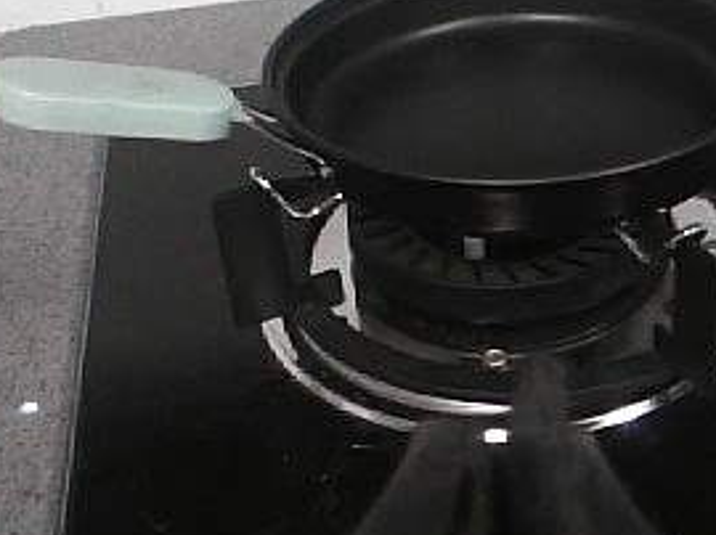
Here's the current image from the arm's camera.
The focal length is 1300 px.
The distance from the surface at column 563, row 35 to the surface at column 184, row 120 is 16.8 cm.
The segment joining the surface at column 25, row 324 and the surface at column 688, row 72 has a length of 24.7 cm.
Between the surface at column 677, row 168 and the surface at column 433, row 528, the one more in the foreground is the surface at column 433, row 528.
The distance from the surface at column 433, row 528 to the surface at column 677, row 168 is 26.5 cm.
